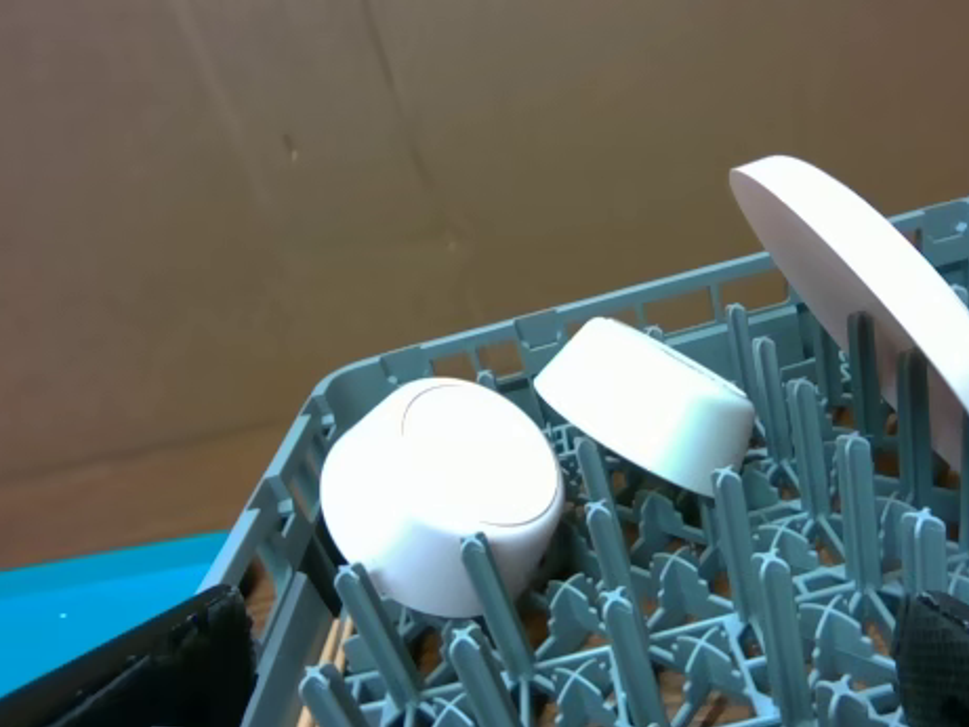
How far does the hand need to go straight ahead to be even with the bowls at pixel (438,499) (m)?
Around 0.170 meters.

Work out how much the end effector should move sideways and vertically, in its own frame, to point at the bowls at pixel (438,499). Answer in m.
0.059 meters left and 0.097 meters down.

